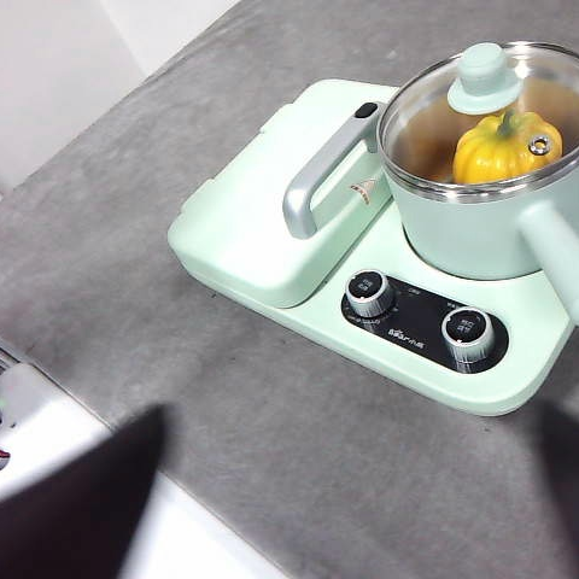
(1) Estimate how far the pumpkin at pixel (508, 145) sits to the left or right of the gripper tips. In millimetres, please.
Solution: 115 mm to the right
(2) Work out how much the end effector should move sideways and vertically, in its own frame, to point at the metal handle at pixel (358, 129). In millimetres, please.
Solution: 6 mm to the right; 32 mm up
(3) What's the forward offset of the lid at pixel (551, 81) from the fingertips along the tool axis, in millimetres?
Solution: Roughly 307 mm
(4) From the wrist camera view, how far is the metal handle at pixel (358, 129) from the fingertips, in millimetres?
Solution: Roughly 355 mm
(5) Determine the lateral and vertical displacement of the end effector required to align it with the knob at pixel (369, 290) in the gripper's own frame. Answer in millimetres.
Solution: 14 mm to the right; 76 mm down
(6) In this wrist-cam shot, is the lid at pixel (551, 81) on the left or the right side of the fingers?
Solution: Right
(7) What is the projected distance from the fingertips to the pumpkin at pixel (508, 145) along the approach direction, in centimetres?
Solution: Roughly 30.6 cm
